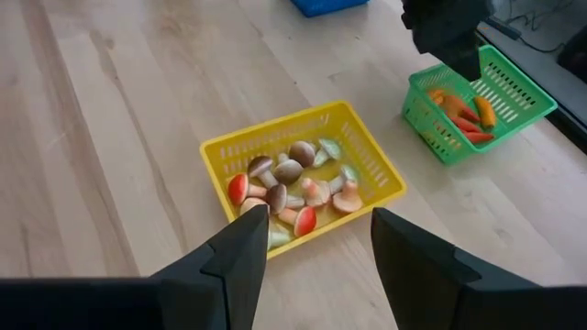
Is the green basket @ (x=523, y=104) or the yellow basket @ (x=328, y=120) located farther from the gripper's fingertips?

green basket

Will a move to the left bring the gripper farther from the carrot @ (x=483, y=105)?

Yes

